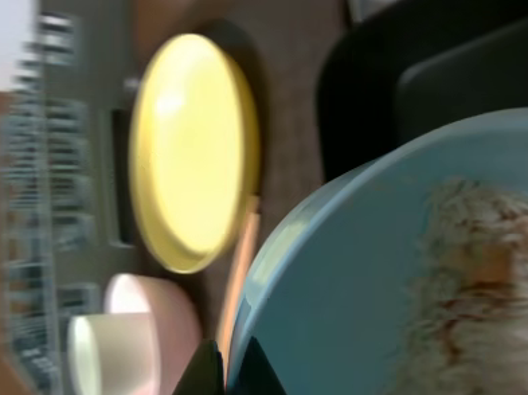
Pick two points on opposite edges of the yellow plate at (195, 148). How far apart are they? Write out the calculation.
True size ≈ 17.7 cm
Edges: (194, 35), (194, 270)
Size in pixels = 270 - 35 = 235 px
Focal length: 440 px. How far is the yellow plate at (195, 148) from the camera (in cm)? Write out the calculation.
Depth = focal length · true size / size in pixels = 440 · 17.7 / 235 = 33.1 cm
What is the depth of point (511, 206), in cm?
11.6
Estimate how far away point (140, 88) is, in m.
0.445
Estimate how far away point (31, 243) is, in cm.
83.9
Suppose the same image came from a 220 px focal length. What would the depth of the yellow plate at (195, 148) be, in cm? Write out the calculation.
Depth = focal length · true size / size in pixels = 220 · 17.7 / 235 = 16.6 cm
